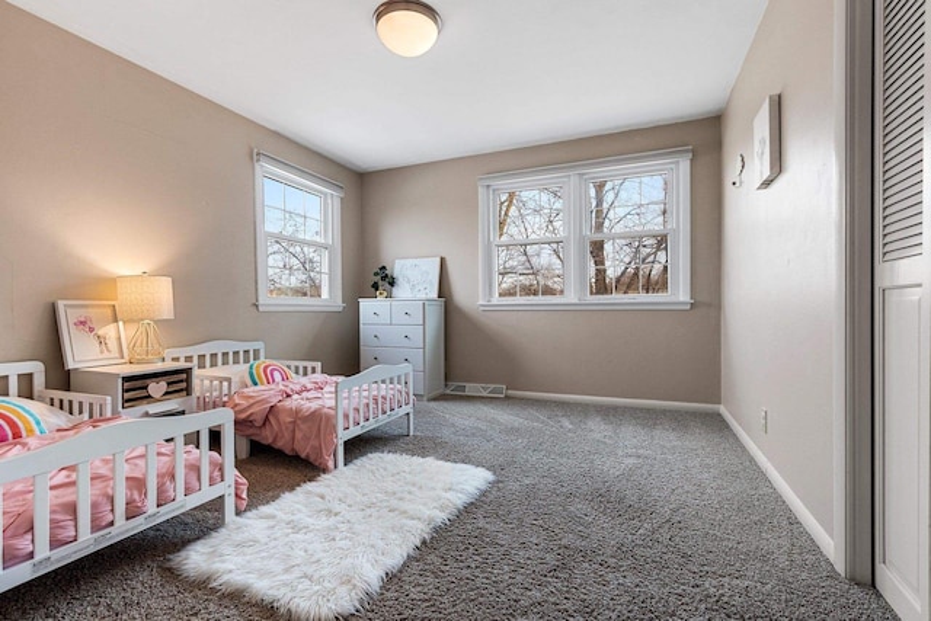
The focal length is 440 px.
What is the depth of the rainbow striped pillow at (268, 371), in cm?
298.8
